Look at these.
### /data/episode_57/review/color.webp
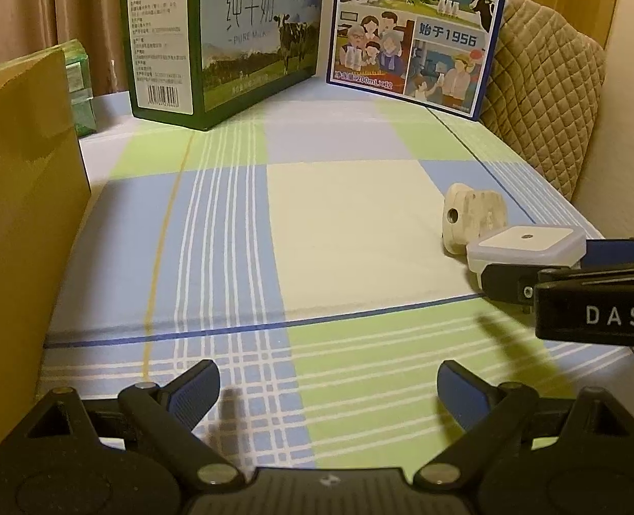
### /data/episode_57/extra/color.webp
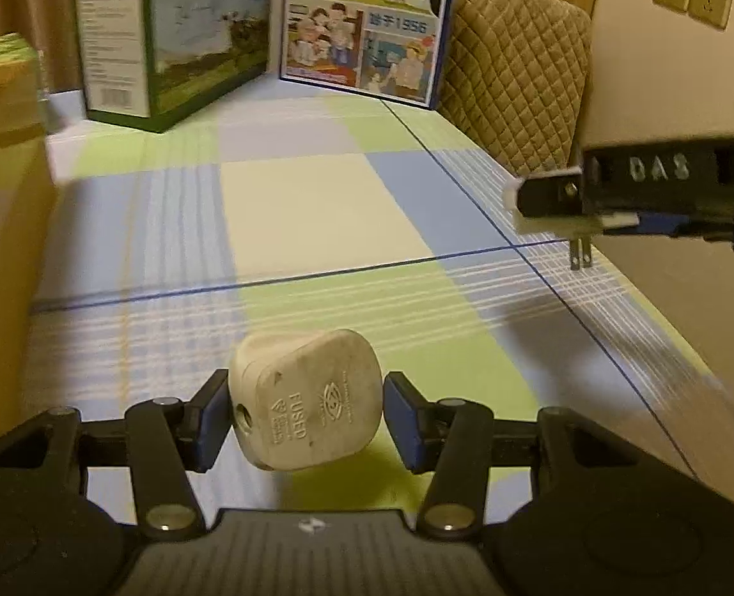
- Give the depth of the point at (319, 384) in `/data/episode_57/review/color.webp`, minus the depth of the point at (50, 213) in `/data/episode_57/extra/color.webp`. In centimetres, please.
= -15.6
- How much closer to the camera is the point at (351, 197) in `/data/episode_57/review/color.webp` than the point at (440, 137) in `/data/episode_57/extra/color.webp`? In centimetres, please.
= 23.6
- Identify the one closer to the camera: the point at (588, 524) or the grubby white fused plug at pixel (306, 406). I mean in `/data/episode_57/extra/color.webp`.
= point at (588, 524)
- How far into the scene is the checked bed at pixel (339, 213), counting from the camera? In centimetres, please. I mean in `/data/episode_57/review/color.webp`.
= 28.0
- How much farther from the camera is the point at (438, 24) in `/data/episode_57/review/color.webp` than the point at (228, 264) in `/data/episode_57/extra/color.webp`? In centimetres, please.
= 8.5
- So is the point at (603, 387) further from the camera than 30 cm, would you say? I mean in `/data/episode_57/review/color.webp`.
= no
